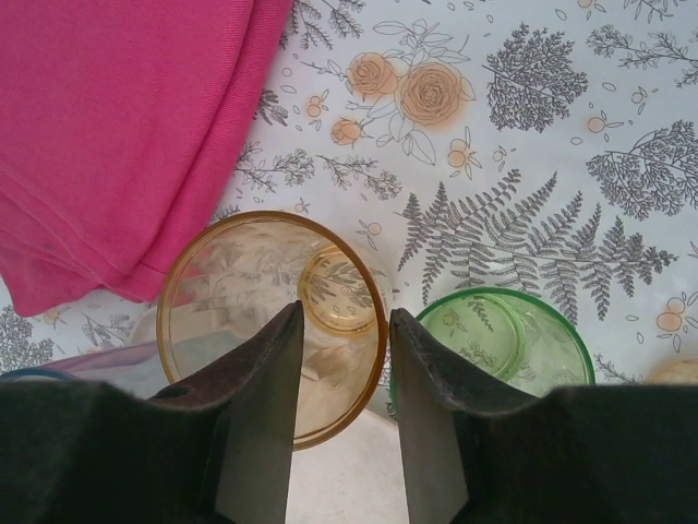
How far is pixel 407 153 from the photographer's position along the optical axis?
27.1cm

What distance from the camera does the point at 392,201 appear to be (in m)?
0.274

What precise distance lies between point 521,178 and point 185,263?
198mm

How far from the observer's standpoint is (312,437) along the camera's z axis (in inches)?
5.71

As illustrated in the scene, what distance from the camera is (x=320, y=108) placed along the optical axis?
28.1cm

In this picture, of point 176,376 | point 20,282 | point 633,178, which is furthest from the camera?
point 20,282

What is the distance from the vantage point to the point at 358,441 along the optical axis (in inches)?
11.05

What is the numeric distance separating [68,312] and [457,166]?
304mm

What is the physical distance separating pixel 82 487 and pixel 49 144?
1.061ft

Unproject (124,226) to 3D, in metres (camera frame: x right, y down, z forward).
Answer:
(-0.142, -0.021, 0.267)

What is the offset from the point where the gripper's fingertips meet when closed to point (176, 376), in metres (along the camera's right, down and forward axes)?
(-0.063, 0.023, 0.008)

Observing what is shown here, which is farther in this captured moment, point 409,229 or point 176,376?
point 409,229

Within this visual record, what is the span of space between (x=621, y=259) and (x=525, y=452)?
253 mm

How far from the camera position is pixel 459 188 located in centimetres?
26.6

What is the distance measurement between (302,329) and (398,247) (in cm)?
14.7

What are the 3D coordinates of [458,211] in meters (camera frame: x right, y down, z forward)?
(0.067, -0.030, 0.266)

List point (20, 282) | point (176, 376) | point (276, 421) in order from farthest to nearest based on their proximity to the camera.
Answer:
point (20, 282) > point (176, 376) > point (276, 421)

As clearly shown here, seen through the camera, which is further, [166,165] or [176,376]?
[166,165]

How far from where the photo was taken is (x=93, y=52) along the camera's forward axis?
276 mm

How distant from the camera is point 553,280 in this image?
257mm

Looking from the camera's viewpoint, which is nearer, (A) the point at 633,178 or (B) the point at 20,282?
(A) the point at 633,178

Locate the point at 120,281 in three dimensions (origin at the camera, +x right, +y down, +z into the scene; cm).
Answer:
(-14.6, 1.3, 26.9)

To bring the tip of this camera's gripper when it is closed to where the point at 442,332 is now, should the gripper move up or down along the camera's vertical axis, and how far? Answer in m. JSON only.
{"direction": "down", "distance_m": 0.026}

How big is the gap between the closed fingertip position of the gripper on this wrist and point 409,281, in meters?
0.131

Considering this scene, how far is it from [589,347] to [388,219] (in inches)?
5.63

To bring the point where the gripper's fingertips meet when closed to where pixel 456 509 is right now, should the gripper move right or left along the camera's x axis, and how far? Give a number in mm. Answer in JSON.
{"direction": "right", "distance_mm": 18}

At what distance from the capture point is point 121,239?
26.6cm
